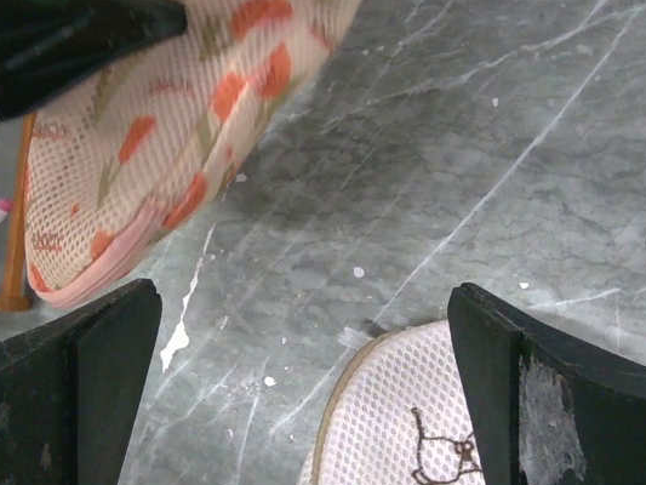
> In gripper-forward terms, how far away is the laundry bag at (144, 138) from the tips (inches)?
around 3.0 inches
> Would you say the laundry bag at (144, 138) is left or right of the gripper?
left
